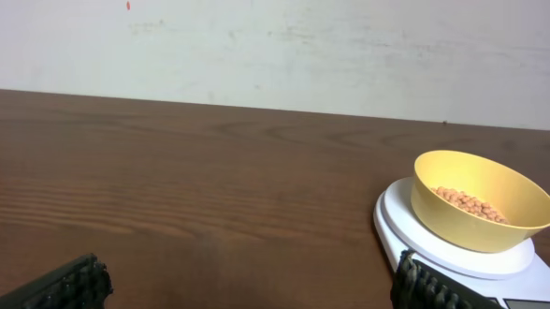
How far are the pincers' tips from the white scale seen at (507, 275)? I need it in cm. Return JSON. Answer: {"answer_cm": 29.4}
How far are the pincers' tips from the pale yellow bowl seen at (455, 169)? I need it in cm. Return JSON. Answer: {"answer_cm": 33.0}
